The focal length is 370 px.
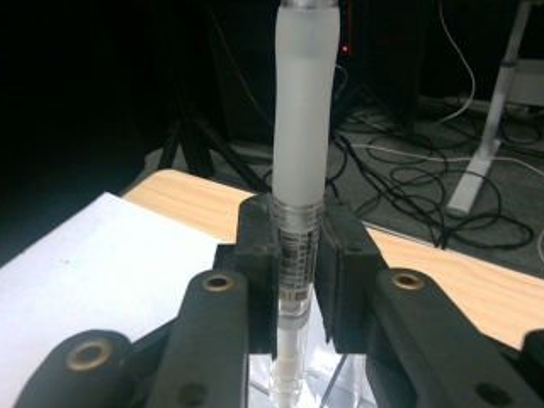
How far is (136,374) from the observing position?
0.060 metres

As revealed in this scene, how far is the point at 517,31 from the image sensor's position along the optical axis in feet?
3.750

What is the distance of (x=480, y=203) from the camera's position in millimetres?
1310

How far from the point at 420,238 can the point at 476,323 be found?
975 millimetres

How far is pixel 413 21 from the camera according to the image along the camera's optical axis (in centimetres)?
124.2

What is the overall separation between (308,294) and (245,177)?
1390 millimetres

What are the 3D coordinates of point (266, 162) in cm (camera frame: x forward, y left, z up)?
(163.4, 2.8, 18.4)

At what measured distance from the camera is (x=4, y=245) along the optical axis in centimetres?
50.7

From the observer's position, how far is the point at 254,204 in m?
0.099

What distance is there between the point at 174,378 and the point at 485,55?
194.6 centimetres

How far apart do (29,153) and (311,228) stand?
58.4 cm

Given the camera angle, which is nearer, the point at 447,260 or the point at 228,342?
the point at 228,342

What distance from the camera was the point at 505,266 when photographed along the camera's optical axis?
1.100 metres

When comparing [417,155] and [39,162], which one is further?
[417,155]

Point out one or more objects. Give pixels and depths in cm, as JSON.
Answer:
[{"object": "pen", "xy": [305, 128], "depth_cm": 7.9}]

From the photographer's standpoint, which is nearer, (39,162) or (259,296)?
(259,296)

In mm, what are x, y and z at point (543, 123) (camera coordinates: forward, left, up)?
(1638, -1178, 352)

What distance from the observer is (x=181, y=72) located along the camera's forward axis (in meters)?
1.180
